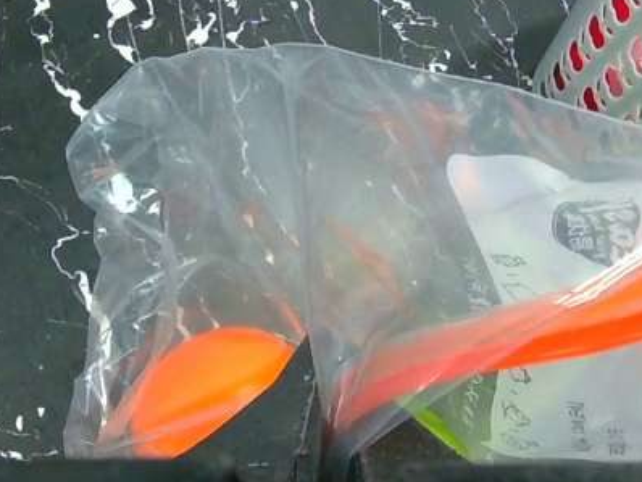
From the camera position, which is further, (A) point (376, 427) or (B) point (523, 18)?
(B) point (523, 18)

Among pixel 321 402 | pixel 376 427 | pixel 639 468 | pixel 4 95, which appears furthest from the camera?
pixel 4 95

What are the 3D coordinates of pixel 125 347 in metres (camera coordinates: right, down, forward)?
(-0.099, 0.054, 0.322)

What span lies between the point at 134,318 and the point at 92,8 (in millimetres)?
174

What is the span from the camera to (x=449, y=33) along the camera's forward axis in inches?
14.36

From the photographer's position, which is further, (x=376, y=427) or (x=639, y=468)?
(x=376, y=427)

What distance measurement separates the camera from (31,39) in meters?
0.353

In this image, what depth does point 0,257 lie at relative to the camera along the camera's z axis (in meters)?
0.332

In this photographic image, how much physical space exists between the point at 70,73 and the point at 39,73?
0.054 ft

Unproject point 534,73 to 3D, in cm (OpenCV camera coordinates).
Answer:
(11.8, -9.3, 35.0)

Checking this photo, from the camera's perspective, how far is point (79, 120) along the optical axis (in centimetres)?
34.6

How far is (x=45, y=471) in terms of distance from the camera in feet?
0.110

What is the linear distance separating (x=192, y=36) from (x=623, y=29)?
0.222m

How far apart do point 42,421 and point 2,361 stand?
37 mm

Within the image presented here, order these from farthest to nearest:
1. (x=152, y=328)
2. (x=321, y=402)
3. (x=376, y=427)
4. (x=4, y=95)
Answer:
1. (x=4, y=95)
2. (x=152, y=328)
3. (x=321, y=402)
4. (x=376, y=427)

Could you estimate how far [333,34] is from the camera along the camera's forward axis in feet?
1.186

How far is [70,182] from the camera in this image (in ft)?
1.116

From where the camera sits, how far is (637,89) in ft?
0.801

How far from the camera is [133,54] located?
354mm

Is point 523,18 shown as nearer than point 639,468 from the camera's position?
No

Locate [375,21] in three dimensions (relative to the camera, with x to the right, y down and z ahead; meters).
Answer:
(0.031, -0.124, 0.364)

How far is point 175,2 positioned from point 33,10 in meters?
0.077

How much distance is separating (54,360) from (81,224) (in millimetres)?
71
